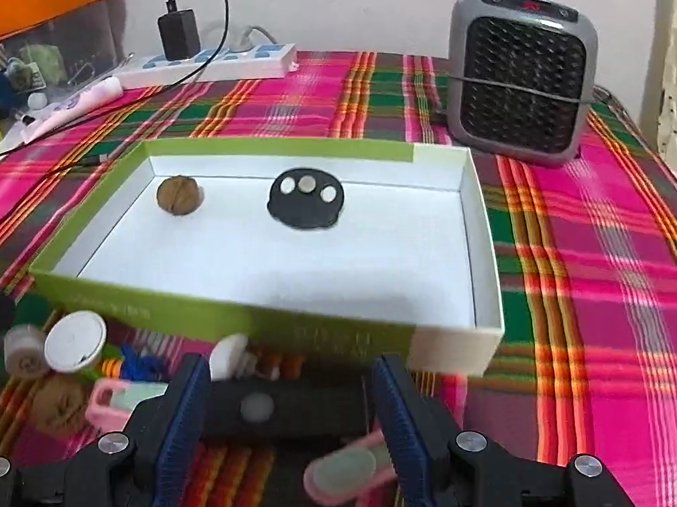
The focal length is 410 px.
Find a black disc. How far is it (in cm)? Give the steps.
Location: (305, 200)
Opposite edges: (270, 192), (343, 206)
Size in the image = √((343 - 270)² + (206 - 192)²) = 74 px
True size ≈ 4.6 cm
Depth = focal length · true size / size in the image = 410 · 4.6 / 74 = 25.5 cm
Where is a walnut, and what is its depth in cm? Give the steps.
Location: (180, 195)
Opposite edges: (164, 210), (194, 180)
Size in the image = √((194 - 164)² + (210 - 180)²) = 42 px
True size ≈ 2.9 cm
Depth = focal length · true size / size in the image = 410 · 2.9 / 42 = 28.3 cm
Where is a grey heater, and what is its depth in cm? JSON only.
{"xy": [522, 75], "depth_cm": 24.3}
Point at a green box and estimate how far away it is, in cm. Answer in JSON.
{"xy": [485, 239], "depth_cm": 19.1}
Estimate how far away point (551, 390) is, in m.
0.157
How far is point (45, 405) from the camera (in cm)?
15.2
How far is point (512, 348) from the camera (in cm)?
17.7
